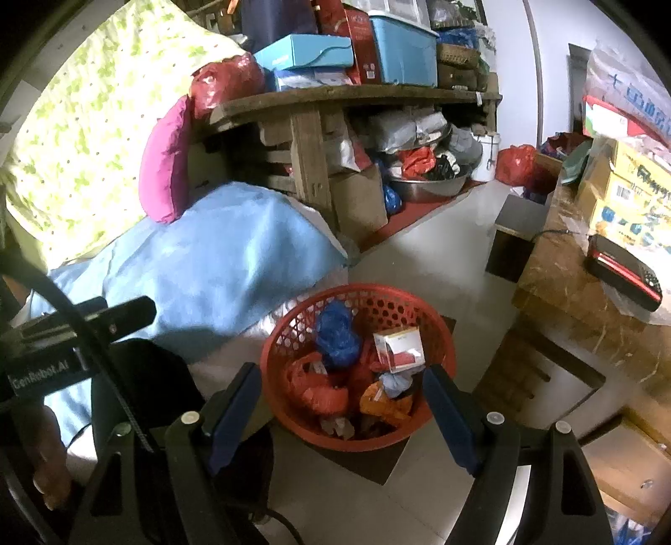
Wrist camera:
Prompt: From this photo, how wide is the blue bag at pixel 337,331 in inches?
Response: 2 in

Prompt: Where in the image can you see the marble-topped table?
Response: 557,268

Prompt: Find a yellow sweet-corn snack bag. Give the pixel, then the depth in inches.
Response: no yellow sweet-corn snack bag in this image

